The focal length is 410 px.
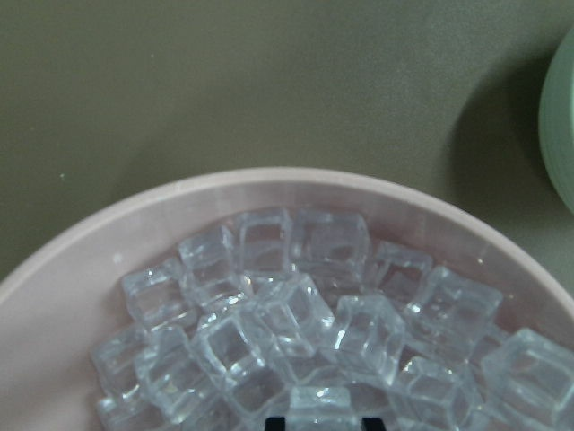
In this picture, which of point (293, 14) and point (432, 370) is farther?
point (293, 14)

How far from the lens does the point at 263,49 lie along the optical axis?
0.658ft

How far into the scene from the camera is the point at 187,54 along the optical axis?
0.656 ft

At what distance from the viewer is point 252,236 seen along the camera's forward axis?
170 mm

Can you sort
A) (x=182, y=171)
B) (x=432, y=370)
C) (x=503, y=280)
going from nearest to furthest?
1. (x=432, y=370)
2. (x=503, y=280)
3. (x=182, y=171)

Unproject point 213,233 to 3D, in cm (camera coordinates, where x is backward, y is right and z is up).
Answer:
(-17.0, -3.0, -0.8)

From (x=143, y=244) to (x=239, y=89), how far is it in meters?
0.086

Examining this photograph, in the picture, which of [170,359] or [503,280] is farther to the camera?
[503,280]

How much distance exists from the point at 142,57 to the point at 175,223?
0.085 metres

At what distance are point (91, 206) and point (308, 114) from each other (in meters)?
0.115

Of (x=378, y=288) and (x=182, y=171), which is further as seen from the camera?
(x=182, y=171)

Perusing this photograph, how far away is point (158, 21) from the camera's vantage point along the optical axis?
199 mm

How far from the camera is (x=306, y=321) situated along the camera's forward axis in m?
0.156

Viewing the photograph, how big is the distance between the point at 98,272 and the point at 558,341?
18.0 centimetres

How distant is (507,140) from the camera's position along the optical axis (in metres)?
0.204

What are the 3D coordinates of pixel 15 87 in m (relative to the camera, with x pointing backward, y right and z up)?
(-0.199, -0.131, 0.061)

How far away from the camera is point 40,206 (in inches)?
7.92

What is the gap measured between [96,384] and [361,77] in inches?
7.09

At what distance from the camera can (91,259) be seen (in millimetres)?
175

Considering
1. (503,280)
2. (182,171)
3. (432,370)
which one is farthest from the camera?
(182,171)

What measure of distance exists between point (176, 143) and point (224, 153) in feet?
0.079

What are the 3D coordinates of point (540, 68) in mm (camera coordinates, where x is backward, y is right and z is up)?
(-203, 124, 71)

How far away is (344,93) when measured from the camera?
0.202 metres
